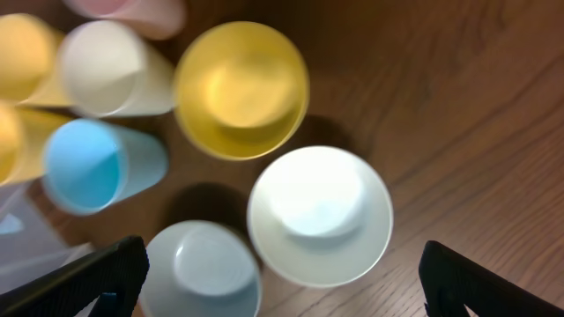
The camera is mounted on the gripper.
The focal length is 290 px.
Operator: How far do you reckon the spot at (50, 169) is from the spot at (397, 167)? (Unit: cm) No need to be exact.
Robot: around 30 centimeters
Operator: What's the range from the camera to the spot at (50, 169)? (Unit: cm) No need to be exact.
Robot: around 24 centimeters
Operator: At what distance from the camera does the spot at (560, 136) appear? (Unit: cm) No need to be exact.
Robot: around 25 centimeters
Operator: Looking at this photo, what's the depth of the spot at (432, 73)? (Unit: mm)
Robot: around 261 millimeters
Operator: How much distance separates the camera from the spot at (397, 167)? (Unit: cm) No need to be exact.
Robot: around 27 centimeters
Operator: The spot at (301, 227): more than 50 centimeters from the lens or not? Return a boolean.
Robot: false
